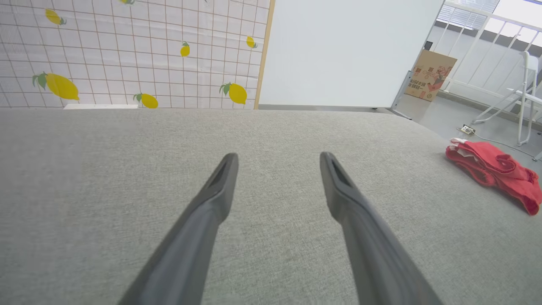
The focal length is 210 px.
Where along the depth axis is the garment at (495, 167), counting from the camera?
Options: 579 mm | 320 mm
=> 320 mm
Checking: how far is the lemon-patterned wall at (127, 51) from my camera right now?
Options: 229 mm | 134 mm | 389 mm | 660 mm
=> 660 mm
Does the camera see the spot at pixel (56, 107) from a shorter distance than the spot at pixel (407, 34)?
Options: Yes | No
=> Yes
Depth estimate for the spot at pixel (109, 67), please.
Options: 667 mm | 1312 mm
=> 667 mm
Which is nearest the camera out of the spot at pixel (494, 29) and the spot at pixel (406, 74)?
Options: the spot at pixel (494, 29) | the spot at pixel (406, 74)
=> the spot at pixel (406, 74)
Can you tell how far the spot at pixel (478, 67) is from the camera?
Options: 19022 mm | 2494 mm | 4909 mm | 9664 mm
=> 2494 mm
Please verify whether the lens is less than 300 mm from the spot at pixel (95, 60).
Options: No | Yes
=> No
